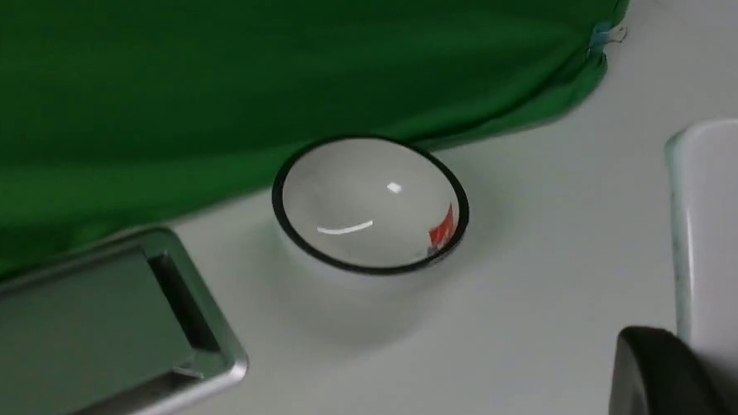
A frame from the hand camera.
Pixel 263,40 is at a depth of 43 centimeters.
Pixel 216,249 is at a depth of 45 centimeters.
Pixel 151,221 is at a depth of 46 centimeters.
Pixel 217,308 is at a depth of 42 centimeters.
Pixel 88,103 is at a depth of 40 centimeters.
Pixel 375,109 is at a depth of 51 centimeters.
